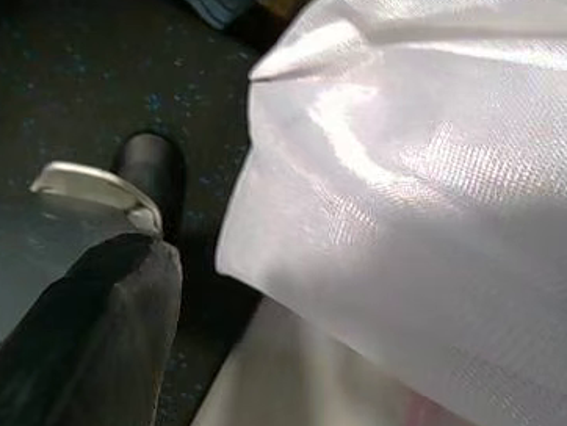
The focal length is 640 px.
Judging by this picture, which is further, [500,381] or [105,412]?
[500,381]

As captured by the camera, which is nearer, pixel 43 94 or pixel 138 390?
pixel 138 390

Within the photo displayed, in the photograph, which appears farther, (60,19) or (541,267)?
(60,19)

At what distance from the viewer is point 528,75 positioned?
0.132m

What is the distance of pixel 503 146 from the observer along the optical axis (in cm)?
13.3

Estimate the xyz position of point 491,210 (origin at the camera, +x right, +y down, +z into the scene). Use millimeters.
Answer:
(43, -1, 131)

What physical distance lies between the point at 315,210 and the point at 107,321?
0.132 meters

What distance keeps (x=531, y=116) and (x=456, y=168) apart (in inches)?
0.85

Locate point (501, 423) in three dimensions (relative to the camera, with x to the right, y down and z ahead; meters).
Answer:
(0.042, 0.041, 0.121)

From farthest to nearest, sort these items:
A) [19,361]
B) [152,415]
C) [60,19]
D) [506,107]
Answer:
[60,19] → [506,107] → [152,415] → [19,361]

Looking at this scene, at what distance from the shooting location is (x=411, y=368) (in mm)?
154

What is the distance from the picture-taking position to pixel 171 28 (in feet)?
2.059

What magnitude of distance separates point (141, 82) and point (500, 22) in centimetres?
53.7

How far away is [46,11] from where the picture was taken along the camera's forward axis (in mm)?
608

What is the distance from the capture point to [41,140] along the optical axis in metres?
0.628

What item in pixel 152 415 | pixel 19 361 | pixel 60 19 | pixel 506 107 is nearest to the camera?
pixel 19 361

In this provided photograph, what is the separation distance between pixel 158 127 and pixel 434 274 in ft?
1.760

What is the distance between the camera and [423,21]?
0.536 ft

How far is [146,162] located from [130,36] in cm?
12.5

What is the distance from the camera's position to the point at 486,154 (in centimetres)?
13.7

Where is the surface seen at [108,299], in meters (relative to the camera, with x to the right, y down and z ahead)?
(-0.020, 0.010, 0.074)

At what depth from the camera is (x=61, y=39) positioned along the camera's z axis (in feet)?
2.016
